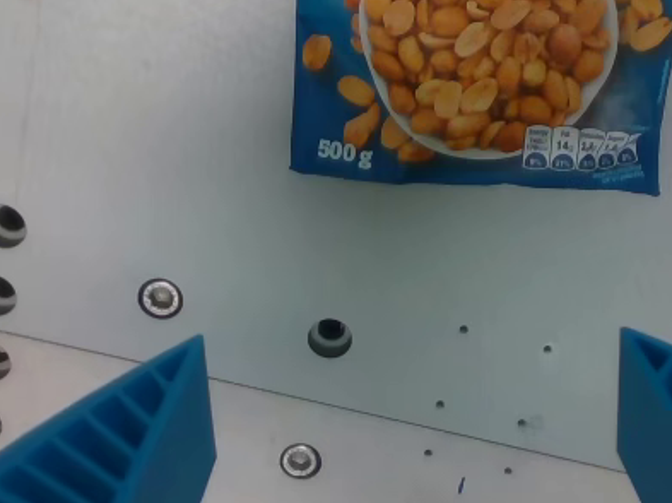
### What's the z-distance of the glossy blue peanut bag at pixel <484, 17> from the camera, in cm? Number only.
35.1

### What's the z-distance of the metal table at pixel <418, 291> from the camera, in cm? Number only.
41.9

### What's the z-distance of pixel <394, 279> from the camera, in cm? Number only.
41.8

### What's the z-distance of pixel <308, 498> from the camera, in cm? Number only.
45.8

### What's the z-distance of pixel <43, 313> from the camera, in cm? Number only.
43.3

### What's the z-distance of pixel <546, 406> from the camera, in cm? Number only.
43.5

